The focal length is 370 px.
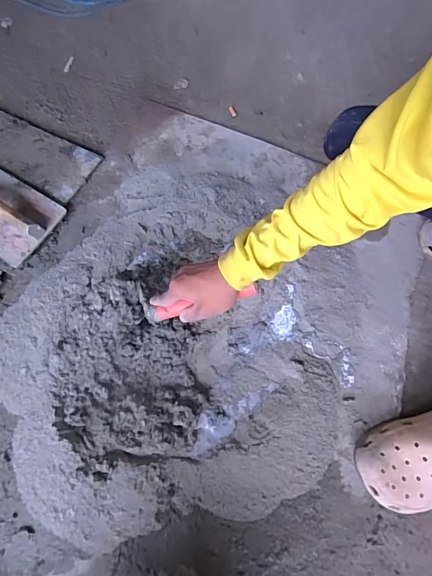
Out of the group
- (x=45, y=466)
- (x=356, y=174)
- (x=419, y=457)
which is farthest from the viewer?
(x=45, y=466)

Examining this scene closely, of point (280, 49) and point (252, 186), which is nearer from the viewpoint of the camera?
point (252, 186)

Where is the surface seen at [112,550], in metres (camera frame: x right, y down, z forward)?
(-0.148, 0.377, 0.631)

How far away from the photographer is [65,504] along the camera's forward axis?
62.4cm

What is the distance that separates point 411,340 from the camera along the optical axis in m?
0.671

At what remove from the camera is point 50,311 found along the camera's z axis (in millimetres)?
706

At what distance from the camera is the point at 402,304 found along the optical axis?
68.4cm

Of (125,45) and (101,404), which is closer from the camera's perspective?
(101,404)

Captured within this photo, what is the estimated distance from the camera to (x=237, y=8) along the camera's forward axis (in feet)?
3.108

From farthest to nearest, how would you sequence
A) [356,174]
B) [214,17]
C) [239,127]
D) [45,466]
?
[214,17]
[239,127]
[45,466]
[356,174]

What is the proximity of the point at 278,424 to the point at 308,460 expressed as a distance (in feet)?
0.239

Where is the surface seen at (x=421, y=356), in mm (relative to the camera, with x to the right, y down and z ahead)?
(365, 114, 663)

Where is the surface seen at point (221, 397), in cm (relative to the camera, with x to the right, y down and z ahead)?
(1.2, 17.5, 66.1)

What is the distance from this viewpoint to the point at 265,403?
0.643m

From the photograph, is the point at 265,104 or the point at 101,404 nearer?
the point at 101,404

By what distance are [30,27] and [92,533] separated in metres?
1.173

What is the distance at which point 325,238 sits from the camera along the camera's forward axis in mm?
450

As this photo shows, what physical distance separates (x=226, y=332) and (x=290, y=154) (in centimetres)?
41.8

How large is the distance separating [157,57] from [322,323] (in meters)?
0.781

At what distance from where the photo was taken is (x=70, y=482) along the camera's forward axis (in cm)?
61.1

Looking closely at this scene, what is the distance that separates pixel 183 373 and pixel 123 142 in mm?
537

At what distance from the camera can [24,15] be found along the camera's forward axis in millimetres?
966

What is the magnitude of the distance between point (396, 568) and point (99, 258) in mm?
687
